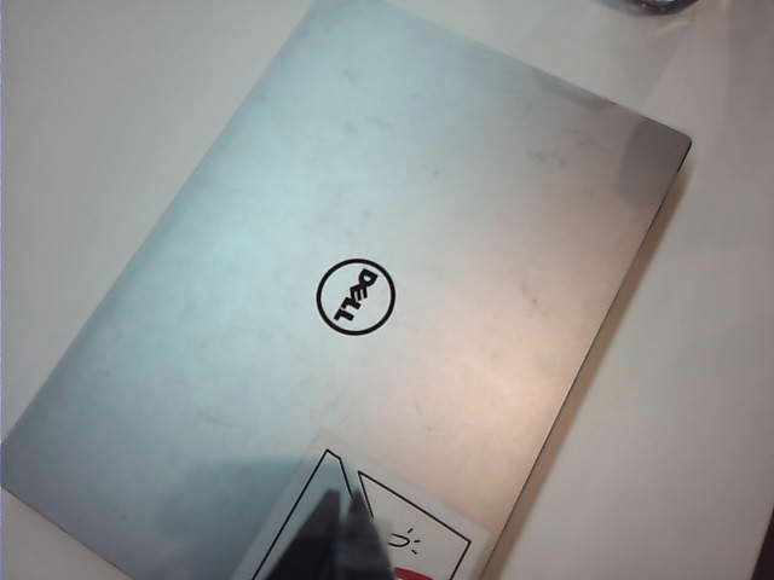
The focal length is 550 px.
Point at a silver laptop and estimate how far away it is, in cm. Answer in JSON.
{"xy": [385, 266], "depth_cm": 28.0}
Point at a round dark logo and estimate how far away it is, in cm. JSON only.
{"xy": [356, 290], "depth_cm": 27.8}
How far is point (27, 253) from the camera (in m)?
0.314
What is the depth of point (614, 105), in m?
0.299
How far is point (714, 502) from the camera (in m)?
0.263
